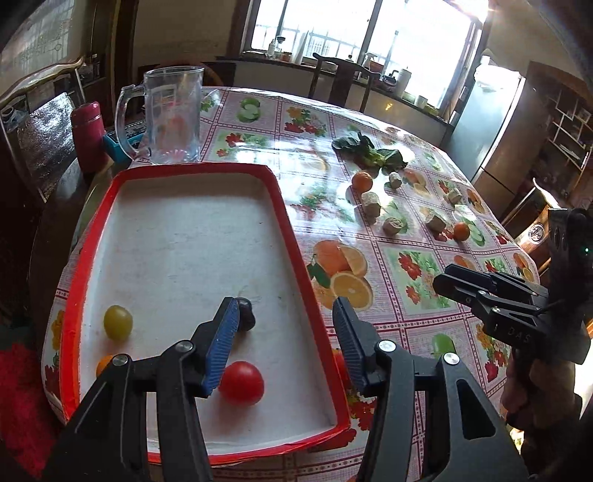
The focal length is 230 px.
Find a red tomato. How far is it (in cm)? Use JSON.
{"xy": [242, 383], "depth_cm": 12.4}
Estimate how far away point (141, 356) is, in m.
0.136
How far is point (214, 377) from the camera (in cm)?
7.1
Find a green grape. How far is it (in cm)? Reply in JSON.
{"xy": [118, 322], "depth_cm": 13.1}
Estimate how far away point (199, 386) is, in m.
0.061
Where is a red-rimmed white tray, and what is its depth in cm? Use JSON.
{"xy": [285, 222], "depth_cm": 23.3}
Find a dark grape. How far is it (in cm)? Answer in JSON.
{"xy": [245, 314], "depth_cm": 16.4}
